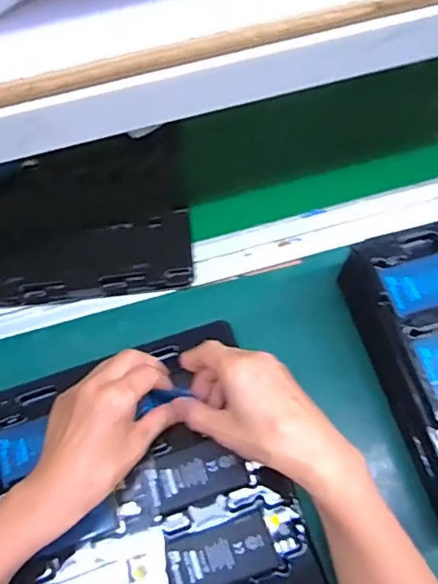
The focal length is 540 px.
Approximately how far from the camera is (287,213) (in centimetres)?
54.0

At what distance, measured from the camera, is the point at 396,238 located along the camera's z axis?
451 mm

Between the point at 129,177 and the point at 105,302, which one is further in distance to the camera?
the point at 129,177

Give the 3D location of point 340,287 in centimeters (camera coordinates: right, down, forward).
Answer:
(10.9, -0.5, 48.7)

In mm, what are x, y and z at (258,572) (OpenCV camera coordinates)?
(29, 207, 396)

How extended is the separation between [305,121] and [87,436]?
40.9 cm

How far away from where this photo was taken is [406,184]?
550mm

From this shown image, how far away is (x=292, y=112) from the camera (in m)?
0.589

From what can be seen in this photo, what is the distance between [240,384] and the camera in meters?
0.368

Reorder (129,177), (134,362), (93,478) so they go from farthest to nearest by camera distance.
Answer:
1. (129,177)
2. (134,362)
3. (93,478)

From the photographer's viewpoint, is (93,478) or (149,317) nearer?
(93,478)

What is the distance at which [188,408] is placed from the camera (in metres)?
0.414

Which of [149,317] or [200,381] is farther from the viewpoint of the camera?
[149,317]

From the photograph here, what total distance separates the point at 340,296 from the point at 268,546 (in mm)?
218

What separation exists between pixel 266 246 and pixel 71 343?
0.205 meters

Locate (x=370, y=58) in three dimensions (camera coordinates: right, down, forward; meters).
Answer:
(0.100, -0.155, 0.360)

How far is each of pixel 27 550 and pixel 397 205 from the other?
0.445 meters

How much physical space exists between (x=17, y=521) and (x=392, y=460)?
29.7 centimetres

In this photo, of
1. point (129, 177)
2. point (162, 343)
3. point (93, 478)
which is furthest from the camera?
point (129, 177)

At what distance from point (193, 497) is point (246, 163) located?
1.182ft

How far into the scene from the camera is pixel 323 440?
14.02 inches

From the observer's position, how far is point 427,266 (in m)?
0.442

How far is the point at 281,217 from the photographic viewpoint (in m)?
0.538
